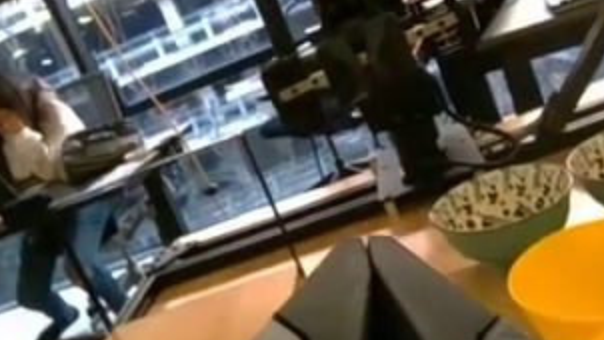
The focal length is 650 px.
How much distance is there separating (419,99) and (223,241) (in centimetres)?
31.2

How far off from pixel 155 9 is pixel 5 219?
1478mm

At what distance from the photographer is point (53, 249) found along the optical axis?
273.6 centimetres

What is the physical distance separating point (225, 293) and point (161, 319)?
70 mm

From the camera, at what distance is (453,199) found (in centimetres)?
58.5

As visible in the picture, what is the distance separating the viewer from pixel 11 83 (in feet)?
8.114

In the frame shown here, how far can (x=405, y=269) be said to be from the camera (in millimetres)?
88

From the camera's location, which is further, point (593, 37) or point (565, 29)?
point (565, 29)

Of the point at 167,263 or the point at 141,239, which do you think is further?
the point at 141,239

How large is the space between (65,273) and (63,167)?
0.650 meters

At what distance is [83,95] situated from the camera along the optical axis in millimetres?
3026

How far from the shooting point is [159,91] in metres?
3.272

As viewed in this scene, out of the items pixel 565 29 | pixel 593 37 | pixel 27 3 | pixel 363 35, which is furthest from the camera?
pixel 27 3

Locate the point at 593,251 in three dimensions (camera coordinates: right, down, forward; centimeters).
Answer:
(19.7, 5.5, 43.6)

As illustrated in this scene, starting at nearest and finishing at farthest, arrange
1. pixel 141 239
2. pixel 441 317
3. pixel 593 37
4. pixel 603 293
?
pixel 441 317 → pixel 603 293 → pixel 593 37 → pixel 141 239

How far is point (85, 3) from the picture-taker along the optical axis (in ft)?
10.374

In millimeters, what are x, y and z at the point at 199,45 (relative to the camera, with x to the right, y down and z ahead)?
(-514, -626, 3225)

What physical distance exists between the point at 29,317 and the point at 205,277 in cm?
294.5

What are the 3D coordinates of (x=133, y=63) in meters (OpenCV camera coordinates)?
(-0.848, -0.539, 3.243)

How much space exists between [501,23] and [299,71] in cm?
70.8

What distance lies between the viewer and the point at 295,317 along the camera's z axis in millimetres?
73

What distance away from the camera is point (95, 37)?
3.208 meters

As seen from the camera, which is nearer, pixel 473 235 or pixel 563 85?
pixel 473 235
